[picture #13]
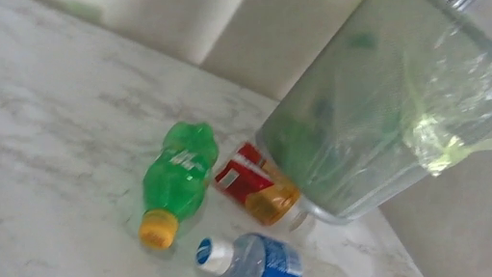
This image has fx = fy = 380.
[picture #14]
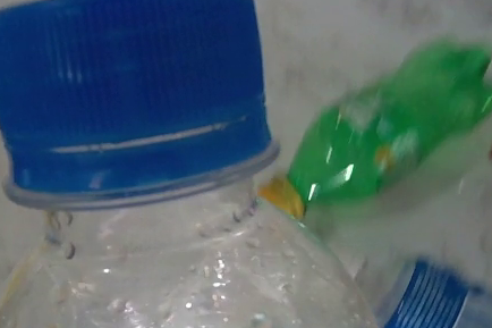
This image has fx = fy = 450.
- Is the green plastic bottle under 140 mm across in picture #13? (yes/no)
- Yes.
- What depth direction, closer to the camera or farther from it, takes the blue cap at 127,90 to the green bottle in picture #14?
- Farther.
